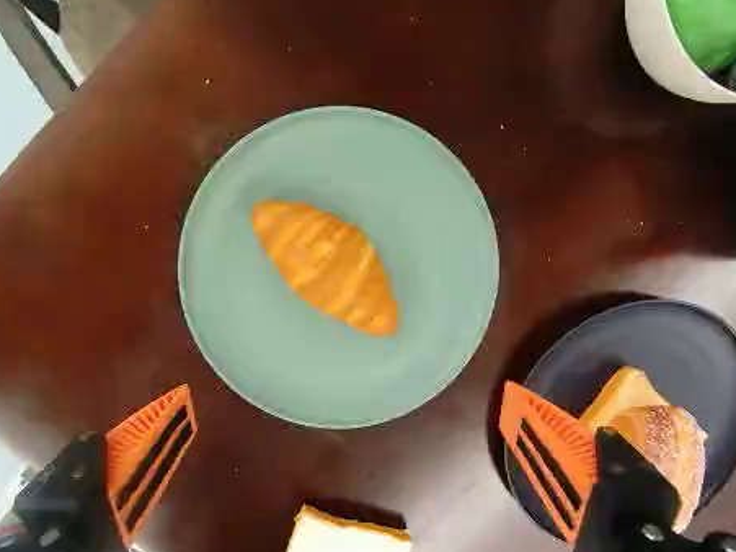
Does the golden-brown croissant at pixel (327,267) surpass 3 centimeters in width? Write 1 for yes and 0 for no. 1
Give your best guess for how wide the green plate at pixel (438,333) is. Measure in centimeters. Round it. Approximately 26 centimeters
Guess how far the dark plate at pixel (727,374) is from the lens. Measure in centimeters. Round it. Approximately 37 centimeters
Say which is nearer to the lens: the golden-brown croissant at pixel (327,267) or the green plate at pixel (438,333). The golden-brown croissant
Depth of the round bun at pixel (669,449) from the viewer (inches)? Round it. Approximately 12 inches
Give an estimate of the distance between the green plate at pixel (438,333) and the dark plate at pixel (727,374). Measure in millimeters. Approximately 295 millimeters
